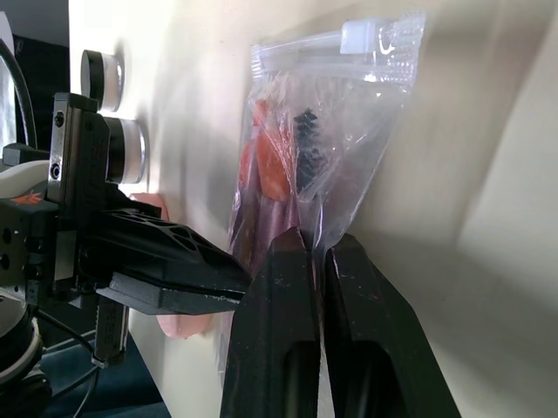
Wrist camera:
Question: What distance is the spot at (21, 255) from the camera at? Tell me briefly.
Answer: Along the camera's viewing axis, the spot at (21, 255) is 11.9 cm out.

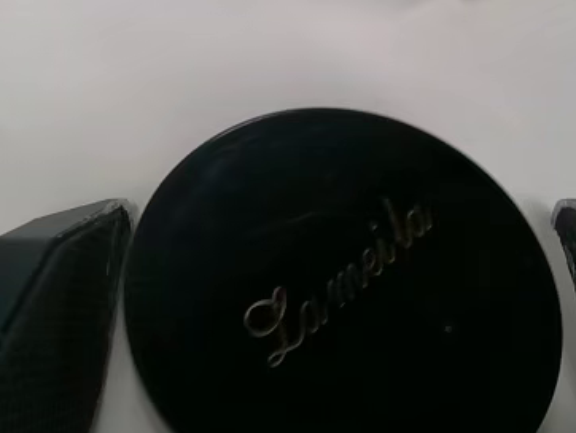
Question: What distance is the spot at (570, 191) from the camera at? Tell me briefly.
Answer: Along the camera's viewing axis, the spot at (570, 191) is 11.8 cm out.

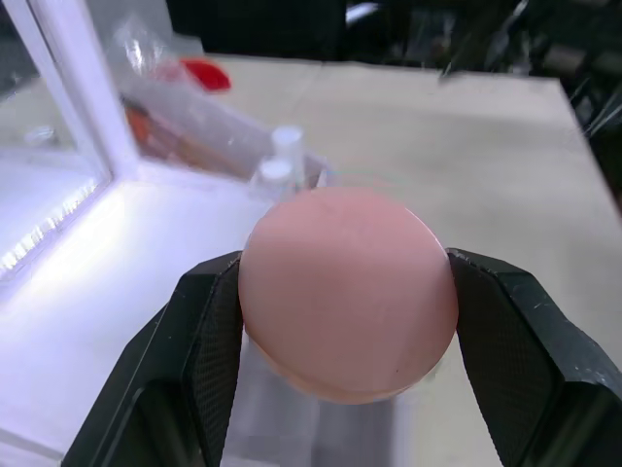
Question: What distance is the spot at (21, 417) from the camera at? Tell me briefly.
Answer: Along the camera's viewing axis, the spot at (21, 417) is 15.0 cm out.

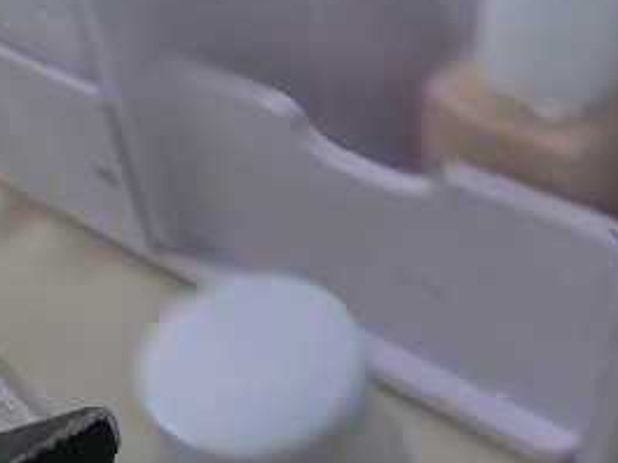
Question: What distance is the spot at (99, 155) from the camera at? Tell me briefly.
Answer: Along the camera's viewing axis, the spot at (99, 155) is 21.6 cm out.

